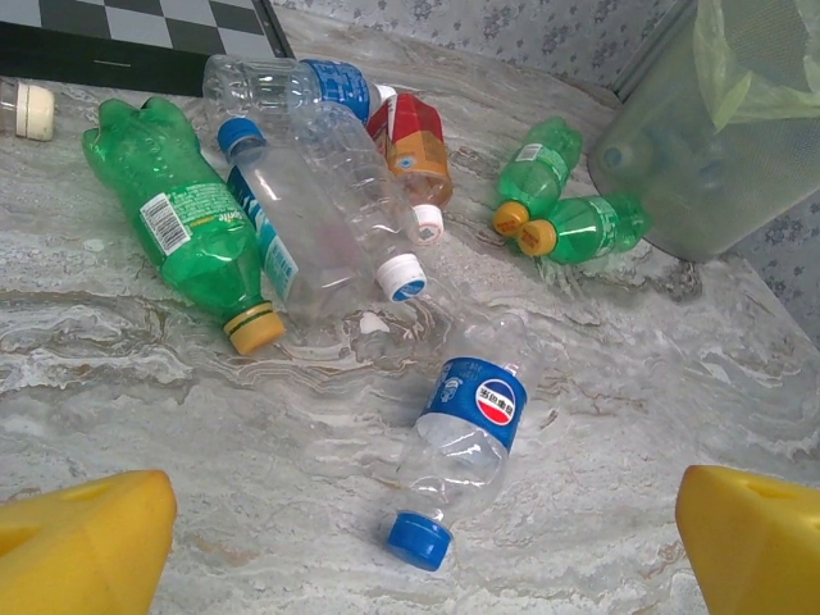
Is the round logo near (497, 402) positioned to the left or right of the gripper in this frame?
Right
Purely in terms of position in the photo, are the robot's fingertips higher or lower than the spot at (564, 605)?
Higher
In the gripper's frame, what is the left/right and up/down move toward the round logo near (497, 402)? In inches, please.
Right 1.7 inches / down 3.9 inches
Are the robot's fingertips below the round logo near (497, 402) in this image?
Yes
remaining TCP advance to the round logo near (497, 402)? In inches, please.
Approximately 6.5 inches
